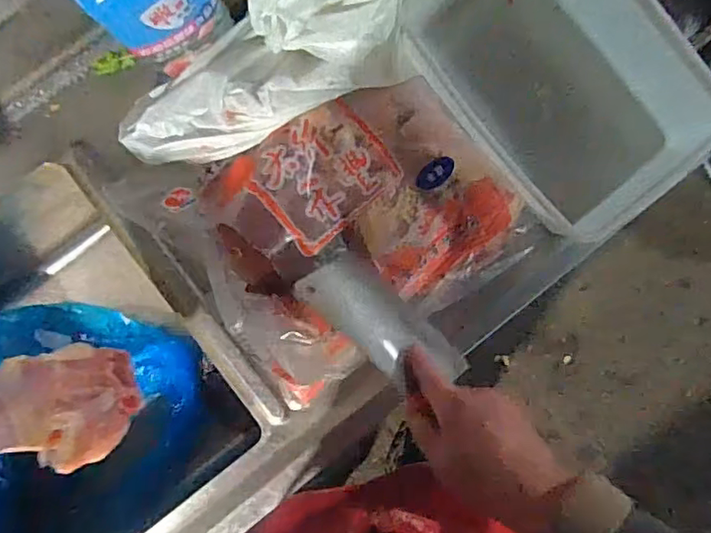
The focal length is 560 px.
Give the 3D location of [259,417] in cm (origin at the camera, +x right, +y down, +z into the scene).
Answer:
(-10.7, 17.5, 64.7)

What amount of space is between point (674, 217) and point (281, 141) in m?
1.360

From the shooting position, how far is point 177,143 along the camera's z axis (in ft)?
2.010

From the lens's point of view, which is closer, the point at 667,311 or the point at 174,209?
the point at 174,209

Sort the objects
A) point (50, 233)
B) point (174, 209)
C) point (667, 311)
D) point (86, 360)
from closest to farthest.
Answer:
1. point (86, 360)
2. point (174, 209)
3. point (50, 233)
4. point (667, 311)

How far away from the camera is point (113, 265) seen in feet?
3.029

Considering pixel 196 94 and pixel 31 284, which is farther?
pixel 31 284

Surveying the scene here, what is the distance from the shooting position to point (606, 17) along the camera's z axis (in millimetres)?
633

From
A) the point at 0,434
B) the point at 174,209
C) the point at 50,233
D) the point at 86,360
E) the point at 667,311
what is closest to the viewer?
the point at 0,434

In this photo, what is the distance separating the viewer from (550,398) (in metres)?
1.485

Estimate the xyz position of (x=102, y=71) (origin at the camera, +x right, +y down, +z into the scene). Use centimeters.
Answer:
(-30.4, -23.6, 70.7)

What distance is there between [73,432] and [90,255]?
48.0 centimetres

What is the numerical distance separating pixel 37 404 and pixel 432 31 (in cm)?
57.4

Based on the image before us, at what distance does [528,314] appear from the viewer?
4.787 feet

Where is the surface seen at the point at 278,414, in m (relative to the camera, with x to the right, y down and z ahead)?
(-0.085, 0.170, 0.645)

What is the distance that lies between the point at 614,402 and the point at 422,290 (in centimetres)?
120.9

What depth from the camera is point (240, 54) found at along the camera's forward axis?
0.631 m

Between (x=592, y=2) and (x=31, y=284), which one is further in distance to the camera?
(x=31, y=284)

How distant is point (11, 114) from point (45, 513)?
22.28 inches

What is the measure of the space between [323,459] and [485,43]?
549 mm

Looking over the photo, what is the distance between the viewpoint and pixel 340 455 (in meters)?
0.636

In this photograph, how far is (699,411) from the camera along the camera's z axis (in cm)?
156.6

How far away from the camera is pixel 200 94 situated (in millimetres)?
603
